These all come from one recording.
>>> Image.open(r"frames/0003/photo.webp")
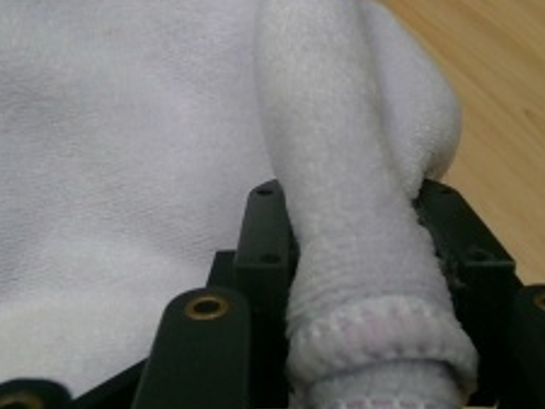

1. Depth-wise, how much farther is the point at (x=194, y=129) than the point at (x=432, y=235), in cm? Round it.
5
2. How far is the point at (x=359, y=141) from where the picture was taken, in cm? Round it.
9
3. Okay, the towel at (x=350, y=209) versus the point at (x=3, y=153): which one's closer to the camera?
towel at (x=350, y=209)
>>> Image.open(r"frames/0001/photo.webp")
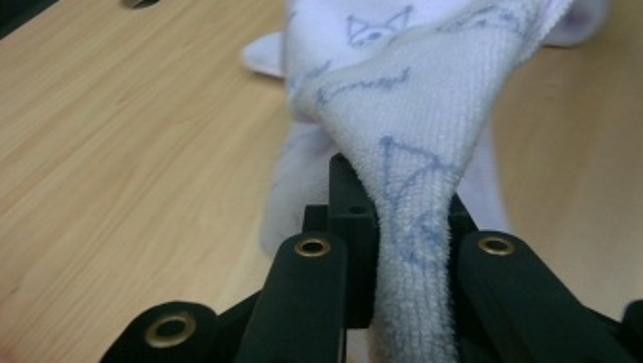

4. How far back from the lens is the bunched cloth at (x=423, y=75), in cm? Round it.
12
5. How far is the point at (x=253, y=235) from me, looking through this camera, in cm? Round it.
26
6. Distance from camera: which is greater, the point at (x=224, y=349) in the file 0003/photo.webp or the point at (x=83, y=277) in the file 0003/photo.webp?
point at (x=83, y=277) in the file 0003/photo.webp
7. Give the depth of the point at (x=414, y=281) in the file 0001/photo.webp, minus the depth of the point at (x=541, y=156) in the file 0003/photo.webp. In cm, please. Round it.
-18
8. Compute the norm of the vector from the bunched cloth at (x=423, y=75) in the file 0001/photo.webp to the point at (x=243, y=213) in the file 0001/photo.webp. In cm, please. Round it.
18
